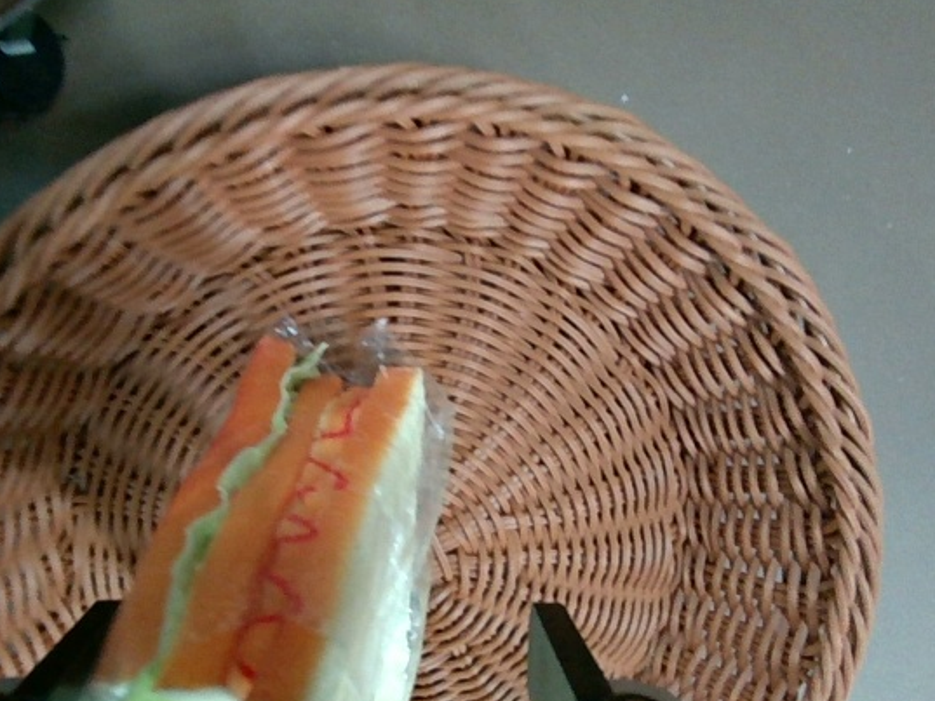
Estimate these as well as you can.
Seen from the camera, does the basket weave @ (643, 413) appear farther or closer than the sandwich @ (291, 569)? Farther.
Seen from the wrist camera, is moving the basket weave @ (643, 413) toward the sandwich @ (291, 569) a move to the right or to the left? Left.
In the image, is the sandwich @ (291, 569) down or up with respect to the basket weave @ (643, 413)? Down.
